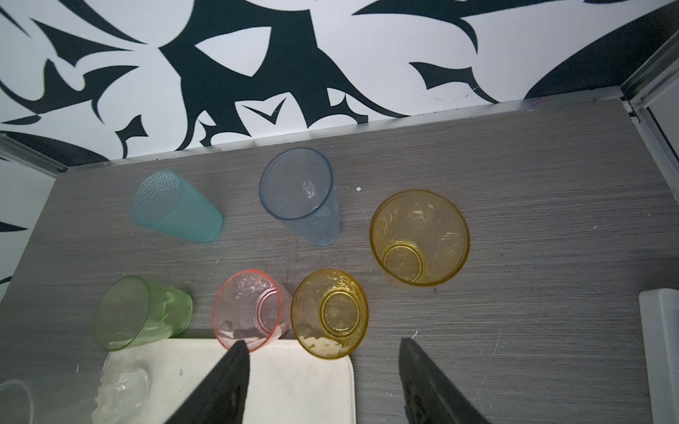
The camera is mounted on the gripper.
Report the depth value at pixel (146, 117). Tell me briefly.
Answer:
Somewhere near 44.4cm.
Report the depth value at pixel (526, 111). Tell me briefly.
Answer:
Somewhere near 38.1cm.
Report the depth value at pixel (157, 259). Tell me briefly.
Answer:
Somewhere near 43.2cm.
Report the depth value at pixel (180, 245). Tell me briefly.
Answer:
Somewhere near 43.1cm.
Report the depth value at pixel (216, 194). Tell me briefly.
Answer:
Somewhere near 45.3cm.
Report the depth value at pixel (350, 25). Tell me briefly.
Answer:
Somewhere near 30.3cm.
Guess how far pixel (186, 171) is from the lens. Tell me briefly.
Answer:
49.0cm, roughly.
